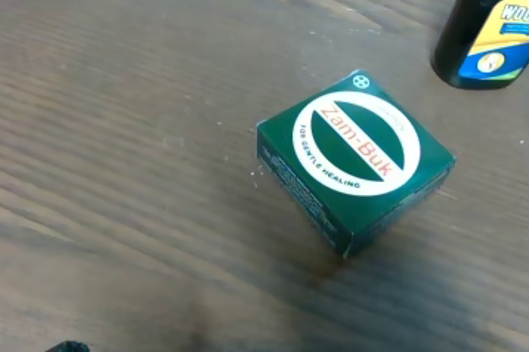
Looking at the picture, what's the actual width of the green box at column 350, row 157? Answer: 65mm
What's the range from the camera to the dark bottle at column 501, row 17? Answer: 228mm
Guess how far the green box at column 350, row 157 is from the lens. Answer: 205mm
